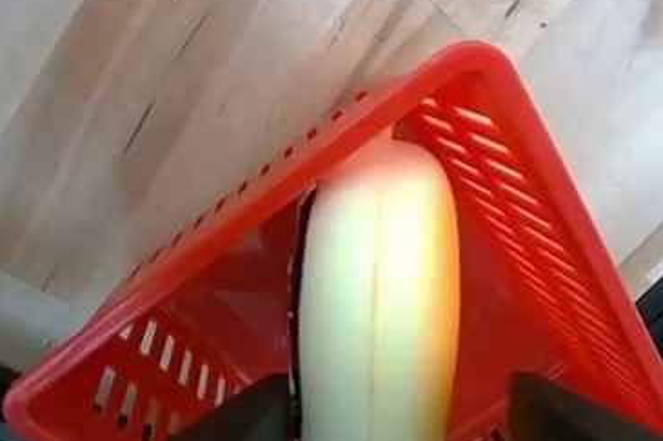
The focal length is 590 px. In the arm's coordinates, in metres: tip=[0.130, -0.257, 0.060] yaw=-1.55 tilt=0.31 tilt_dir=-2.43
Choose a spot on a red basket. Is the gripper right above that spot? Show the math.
Red basket: at (186, 336)
Spot straight below the gripper: (404, 393)
Error right in the image ≈ -0.045 m
Error up in the image ≈ -0.024 m, ignoring height (the point only appears above the landing spot because of the viewpoint)
Image right, in the arm's axes = (cos(yaw), sin(yaw)) = (cos(-1.55), sin(-1.55)) = (0.021, -1.000)
Image up, in the arm's axes = (-sin(yaw), cos(yaw)) = (1.000, 0.021)
Move = error right × image right + error up × image up = -0.045 × (0.021, -1.000) + (-0.024) × (1.000, 0.021) = (-0.025, 0.044) m
Target = tip + move = (0.130, -0.257) + (-0.025, 0.044) = (0.105, -0.213) m
Distance to move = √((-0.025)² + 0.044²) = 0.051 m
Lined up (within 0.02 m)? 0.051 ≥ 0.02, so no
